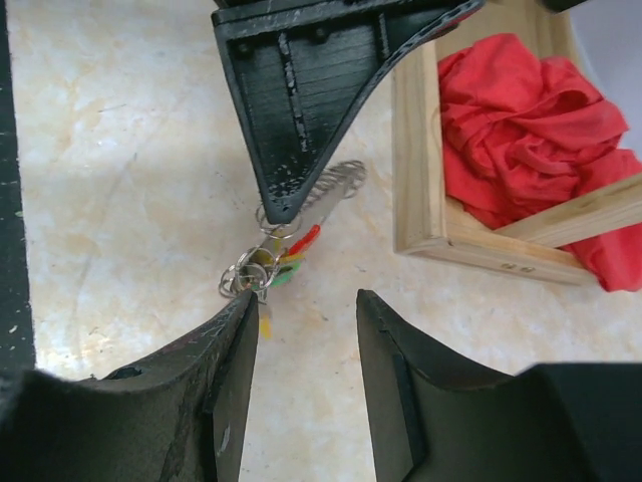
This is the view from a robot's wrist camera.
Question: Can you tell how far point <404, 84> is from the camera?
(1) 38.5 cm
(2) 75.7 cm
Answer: 1

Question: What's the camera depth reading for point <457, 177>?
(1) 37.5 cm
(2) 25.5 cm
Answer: 1

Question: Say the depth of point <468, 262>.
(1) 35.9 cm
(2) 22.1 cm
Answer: 1

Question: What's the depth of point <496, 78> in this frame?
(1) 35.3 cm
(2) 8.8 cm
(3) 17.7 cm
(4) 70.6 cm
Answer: 1

